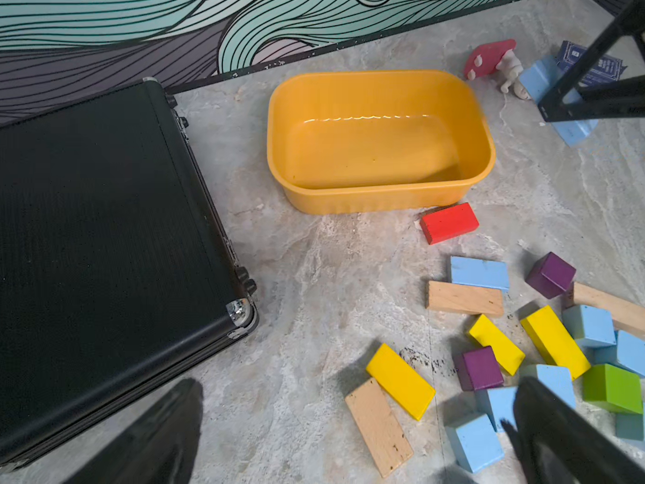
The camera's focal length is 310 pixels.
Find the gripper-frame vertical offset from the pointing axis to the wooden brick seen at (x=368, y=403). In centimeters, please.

16.0 cm down.

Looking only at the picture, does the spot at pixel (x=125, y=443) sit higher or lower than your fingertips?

Lower.

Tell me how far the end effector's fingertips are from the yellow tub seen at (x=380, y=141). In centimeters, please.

35.1 cm.

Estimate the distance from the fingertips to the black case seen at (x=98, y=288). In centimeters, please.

26.3 cm.

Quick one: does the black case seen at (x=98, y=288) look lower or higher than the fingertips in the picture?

Higher.

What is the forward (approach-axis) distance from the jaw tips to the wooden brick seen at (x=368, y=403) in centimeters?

10.0 cm.

